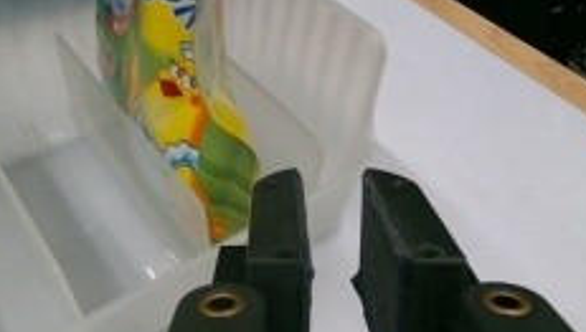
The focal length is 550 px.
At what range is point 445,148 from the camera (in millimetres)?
319

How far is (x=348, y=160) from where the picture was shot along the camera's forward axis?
25.8 centimetres

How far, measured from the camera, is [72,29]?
260 millimetres

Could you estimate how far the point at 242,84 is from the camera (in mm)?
262

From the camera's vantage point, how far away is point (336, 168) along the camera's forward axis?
26.6 centimetres

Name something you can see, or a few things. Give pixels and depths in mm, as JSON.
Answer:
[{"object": "pouch", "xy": [168, 39], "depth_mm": 179}]

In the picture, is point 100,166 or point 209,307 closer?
point 209,307

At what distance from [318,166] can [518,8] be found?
137.2 centimetres

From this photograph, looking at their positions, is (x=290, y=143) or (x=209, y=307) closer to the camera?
(x=209, y=307)

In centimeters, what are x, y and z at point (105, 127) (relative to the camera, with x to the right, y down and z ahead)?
(-8.8, -1.8, 25.8)

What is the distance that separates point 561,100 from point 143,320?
1.000 feet

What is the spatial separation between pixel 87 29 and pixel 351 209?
156 millimetres

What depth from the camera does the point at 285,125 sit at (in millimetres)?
250

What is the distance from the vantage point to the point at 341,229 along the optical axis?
0.875 ft

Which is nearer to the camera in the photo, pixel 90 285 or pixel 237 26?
pixel 90 285

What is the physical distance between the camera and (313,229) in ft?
0.800

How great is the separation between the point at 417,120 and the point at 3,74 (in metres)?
0.225

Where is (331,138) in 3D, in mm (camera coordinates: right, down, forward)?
(18, -13, 264)
